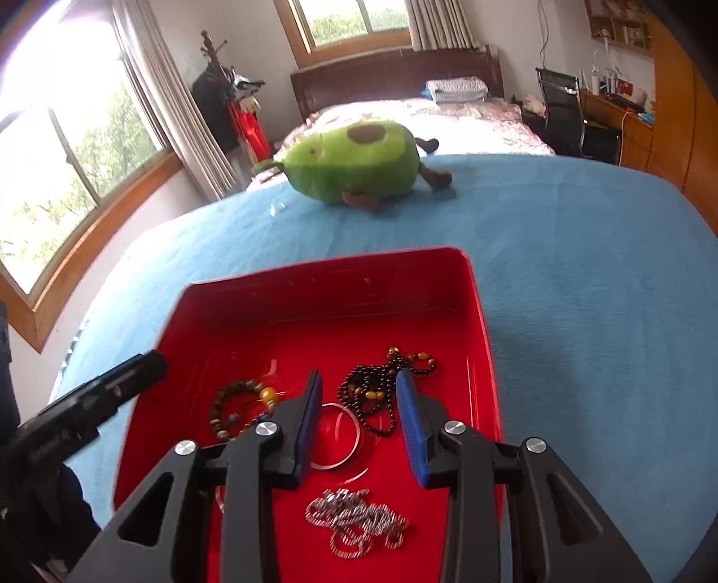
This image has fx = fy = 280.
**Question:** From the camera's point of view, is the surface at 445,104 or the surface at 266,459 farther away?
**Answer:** The surface at 445,104.

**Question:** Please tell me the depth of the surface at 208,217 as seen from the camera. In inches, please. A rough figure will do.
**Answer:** About 20 inches.

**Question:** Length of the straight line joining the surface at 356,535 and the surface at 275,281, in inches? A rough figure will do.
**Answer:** About 8 inches.

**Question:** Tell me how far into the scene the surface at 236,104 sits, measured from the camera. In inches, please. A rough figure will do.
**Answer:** About 61 inches.

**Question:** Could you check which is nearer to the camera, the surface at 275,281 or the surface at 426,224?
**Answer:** The surface at 275,281.

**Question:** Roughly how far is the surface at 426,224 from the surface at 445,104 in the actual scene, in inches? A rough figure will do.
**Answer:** About 74 inches.

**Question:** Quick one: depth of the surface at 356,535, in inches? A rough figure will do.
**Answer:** About 5 inches.

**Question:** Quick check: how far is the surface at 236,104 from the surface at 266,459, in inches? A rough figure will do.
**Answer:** About 93 inches.

